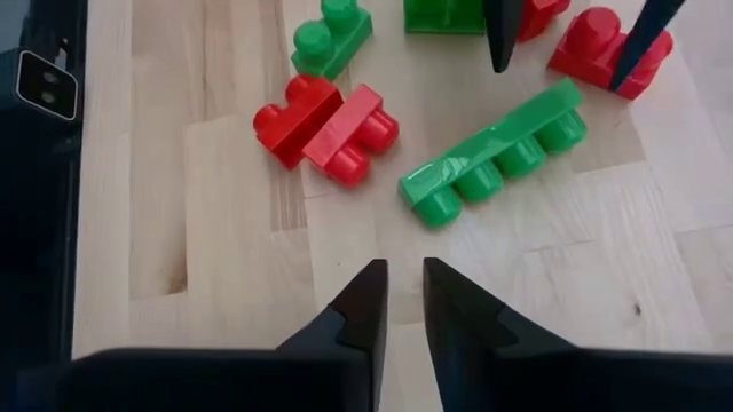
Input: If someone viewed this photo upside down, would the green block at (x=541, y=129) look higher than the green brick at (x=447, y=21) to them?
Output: yes
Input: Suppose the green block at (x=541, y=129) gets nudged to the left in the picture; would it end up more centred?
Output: yes
